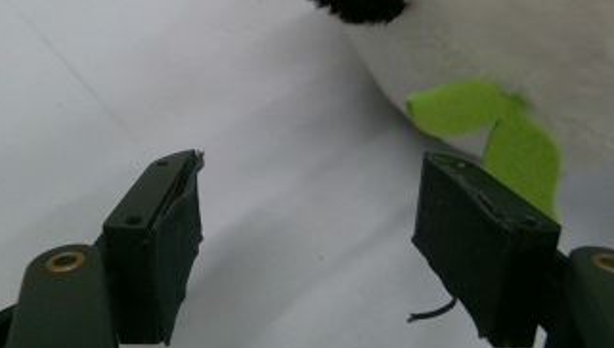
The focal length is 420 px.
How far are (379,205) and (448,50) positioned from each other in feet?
0.187

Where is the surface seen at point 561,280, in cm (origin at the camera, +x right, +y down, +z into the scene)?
(4.1, 1.7, 7.1)

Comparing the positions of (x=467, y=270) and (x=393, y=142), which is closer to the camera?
(x=467, y=270)

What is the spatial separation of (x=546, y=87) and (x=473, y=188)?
0.044 m

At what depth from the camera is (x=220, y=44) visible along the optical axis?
16.6cm

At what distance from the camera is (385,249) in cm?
14.0

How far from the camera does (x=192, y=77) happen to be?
0.156m

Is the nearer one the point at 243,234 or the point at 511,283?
the point at 511,283

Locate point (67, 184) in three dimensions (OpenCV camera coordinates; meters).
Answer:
(-0.077, 0.003, 0.127)

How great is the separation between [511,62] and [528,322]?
64mm

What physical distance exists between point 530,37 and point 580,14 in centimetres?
1.1

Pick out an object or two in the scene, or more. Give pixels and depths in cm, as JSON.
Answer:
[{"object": "green leaf", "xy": [500, 127], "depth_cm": 11.7}]

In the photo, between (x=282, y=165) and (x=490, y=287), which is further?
(x=282, y=165)

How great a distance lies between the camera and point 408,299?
0.439ft

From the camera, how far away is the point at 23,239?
0.117m

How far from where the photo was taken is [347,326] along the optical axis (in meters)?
0.126

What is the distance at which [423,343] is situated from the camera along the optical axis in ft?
0.422

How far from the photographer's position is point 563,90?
4.23 inches
